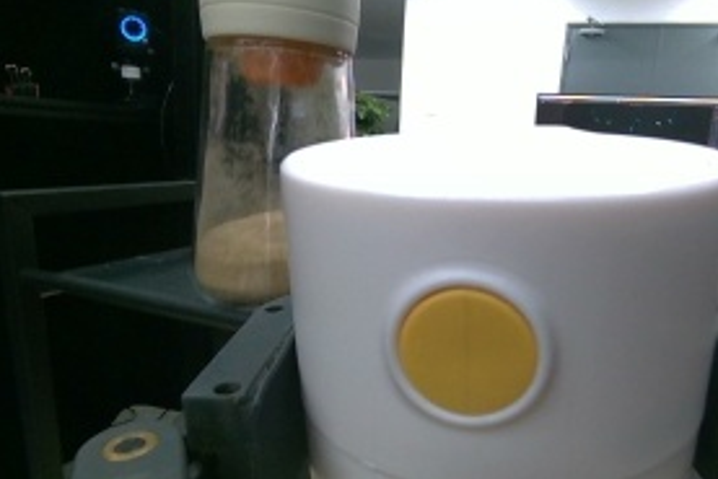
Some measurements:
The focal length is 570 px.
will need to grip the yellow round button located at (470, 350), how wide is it About 0.6 inches
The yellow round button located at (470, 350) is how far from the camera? About 2.3 inches
